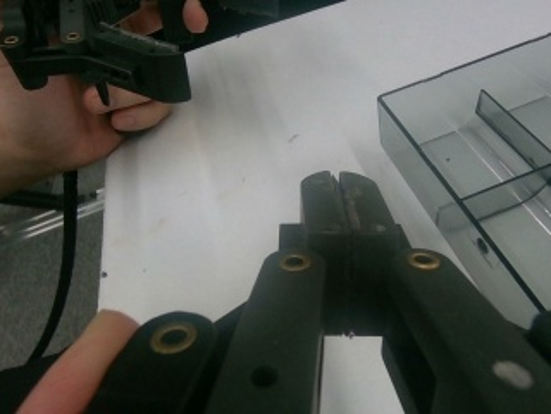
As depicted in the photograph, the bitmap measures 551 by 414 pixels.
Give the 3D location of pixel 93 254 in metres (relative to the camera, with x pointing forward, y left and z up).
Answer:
(1.144, 0.529, -0.139)

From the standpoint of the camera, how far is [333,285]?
8.3 centimetres

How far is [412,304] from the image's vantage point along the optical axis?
62 millimetres

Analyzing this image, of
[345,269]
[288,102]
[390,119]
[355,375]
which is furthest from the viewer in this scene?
[288,102]

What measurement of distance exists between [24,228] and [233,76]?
1.310 metres

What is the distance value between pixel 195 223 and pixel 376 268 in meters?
0.159

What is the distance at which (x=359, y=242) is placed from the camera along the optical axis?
81mm

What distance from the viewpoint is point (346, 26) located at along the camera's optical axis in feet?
1.016

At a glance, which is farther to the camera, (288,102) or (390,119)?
(288,102)

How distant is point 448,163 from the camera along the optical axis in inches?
7.90

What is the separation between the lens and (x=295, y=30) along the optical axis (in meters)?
0.323

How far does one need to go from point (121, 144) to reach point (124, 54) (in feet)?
0.447

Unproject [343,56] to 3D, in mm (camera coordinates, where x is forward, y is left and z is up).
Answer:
(287, -53, 117)

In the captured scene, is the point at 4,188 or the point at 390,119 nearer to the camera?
the point at 390,119

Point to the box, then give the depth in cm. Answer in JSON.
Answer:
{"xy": [546, 199], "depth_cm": 16.9}

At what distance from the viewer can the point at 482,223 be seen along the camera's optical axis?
0.175 m

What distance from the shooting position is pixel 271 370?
0.050 metres

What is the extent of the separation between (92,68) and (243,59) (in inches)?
6.56
